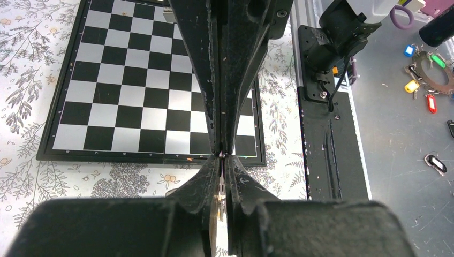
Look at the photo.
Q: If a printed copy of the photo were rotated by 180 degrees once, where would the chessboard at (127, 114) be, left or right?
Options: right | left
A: right
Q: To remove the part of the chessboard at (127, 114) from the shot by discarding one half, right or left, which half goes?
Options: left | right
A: left
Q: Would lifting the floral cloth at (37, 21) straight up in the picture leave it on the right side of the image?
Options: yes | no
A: no
